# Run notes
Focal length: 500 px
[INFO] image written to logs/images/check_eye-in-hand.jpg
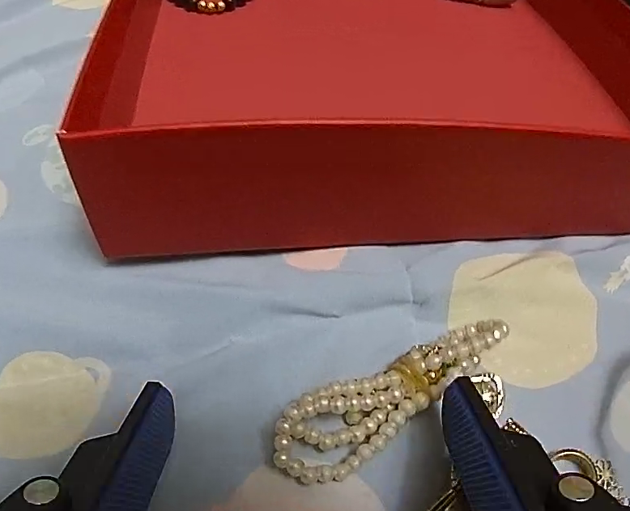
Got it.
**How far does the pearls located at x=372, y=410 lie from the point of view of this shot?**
About 11.9 cm.

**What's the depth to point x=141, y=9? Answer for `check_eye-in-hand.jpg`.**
Its depth is about 18.8 cm.

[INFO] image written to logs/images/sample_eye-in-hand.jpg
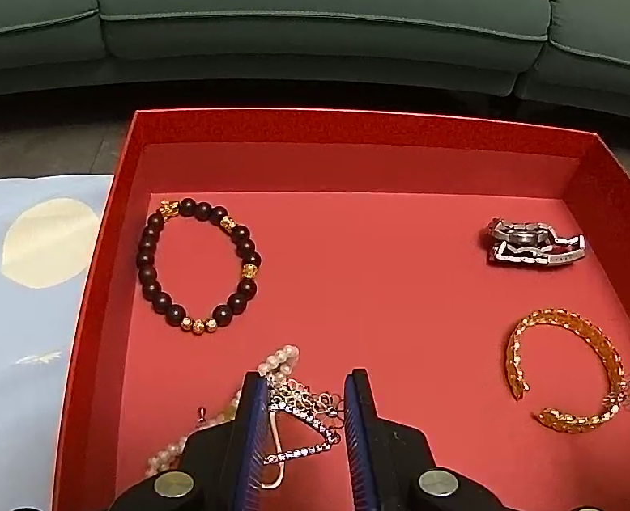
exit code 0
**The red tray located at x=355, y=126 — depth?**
Maybe 22.5 cm.

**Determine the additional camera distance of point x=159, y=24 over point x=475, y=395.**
Around 45.2 cm deeper.

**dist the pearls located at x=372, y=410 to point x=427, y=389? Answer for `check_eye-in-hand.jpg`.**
About 1.6 cm apart.

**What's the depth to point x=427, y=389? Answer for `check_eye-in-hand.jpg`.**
Roughly 12.3 cm.

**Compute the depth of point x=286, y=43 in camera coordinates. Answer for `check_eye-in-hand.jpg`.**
It's 21.8 cm away.

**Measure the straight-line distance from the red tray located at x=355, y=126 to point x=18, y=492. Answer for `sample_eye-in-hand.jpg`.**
Estimated: 20.5 cm.

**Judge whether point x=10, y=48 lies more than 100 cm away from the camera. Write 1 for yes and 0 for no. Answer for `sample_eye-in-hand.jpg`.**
0

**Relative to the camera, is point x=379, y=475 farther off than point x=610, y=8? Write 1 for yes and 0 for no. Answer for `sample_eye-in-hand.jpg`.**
0

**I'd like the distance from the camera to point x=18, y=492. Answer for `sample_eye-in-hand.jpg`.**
Its depth is about 13.8 cm.

